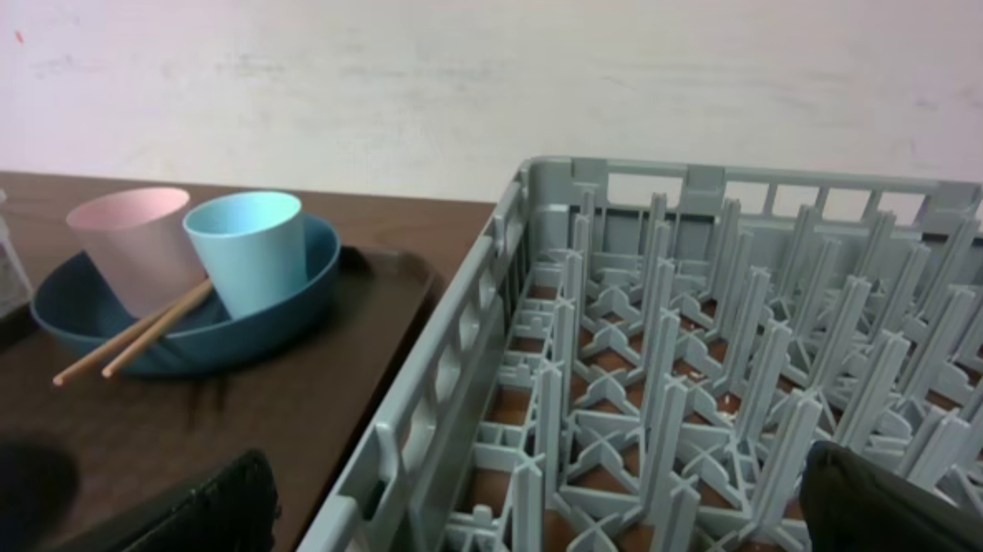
So, are my fingers currently right of the blue plate at x=211, y=342? Return a boolean.
Answer:
True
Looking across the image horizontally, which side of the gripper fingers is the light blue cup at x=259, y=242 on?
Answer:
left
Please indicate whether the pinkish-white cup at x=126, y=224 is to the left or right of the robot's gripper in the image.
Answer:
left
In image coordinates, must the blue plate at x=211, y=342 move up or down to reach the light blue cup at x=259, y=242?
Answer:
up
For reaching the pinkish-white cup at x=126, y=224, does the blue plate at x=211, y=342 go up or down in the picture?
Answer:
up
